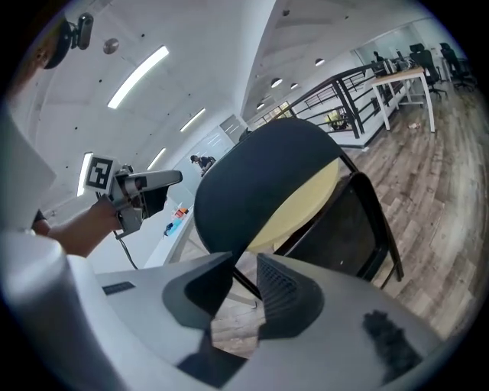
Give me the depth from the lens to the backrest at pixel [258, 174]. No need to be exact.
Close to 10 in.
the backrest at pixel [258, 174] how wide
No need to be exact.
Somewhere near 7 in.
